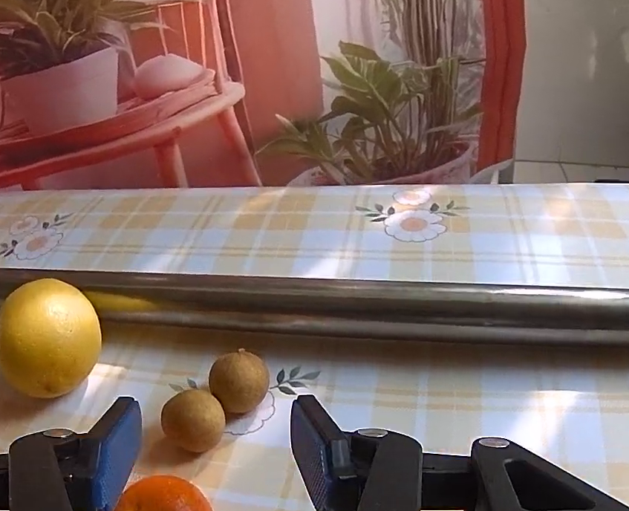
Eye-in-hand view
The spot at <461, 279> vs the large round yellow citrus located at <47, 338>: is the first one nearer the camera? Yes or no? No
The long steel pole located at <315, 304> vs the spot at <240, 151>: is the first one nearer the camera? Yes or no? Yes
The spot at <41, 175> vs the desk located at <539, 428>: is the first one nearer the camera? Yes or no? No
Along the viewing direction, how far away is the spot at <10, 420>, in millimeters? About 242 millimeters
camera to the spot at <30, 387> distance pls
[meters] About 0.232 meters
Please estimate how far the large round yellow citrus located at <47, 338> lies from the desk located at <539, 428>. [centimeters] About 22.3 centimeters
